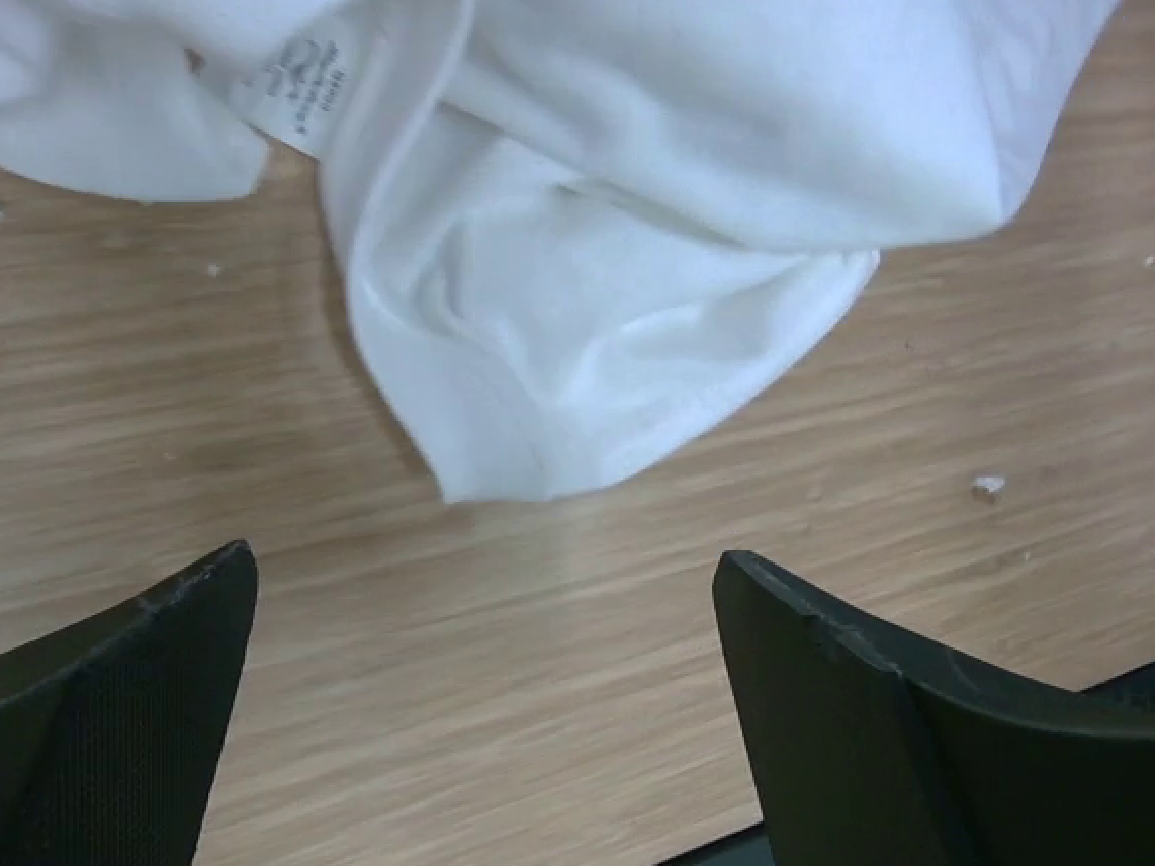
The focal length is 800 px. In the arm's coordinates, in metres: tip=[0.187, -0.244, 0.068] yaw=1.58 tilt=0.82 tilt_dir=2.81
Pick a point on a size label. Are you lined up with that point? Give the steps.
Size label: at (294, 100)
Where the gripper would land if lowered vertically: (416, 519)
Error right in the picture ≈ -0.028 m
Error up in the picture ≈ 0.099 m
Picture right, in the arm's axes = (cos(yaw), sin(yaw)) = (cos(1.58), sin(1.58)) = (-0.009, 1.000)
Picture up, in the arm's axes = (-sin(yaw), cos(yaw)) = (-1.000, -0.009)
Move = error right * picture right + error up * picture up = -0.028 * (-0.009, 1.000) + 0.099 * (-1.000, -0.009) = (-0.099, -0.029) m
Target = tip + move = (0.187, -0.244) + (-0.099, -0.029) = (0.088, -0.273) m
Length of the move = sqrt((-0.099)^2 + (-0.029)^2) = 0.103 m
Lined up (within 0.02 m)? 0.103 >= 0.02, so no
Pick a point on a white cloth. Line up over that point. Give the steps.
White cloth: at (613, 197)
Where the gripper would land if lowered vertically: (416, 519)
Error right in the picture ≈ 0.044 m
Error up in the picture ≈ 0.079 m
Picture right, in the arm's axes = (cos(yaw), sin(yaw)) = (cos(1.58), sin(1.58)) = (-0.009, 1.000)
Picture up, in the arm's axes = (-sin(yaw), cos(yaw)) = (-1.000, -0.009)
Move = error right * picture right + error up * picture up = 0.044 * (-0.009, 1.000) + 0.079 * (-1.000, -0.009) = (-0.079, 0.043) m
Target = tip + move = (0.187, -0.244) + (-0.079, 0.043) = (0.108, -0.201) m
Length of the move = sqrt((-0.079)^2 + 0.043^2) = 0.090 m
Lined up before the move (within 0.02 m)? 0.090 >= 0.02, so no
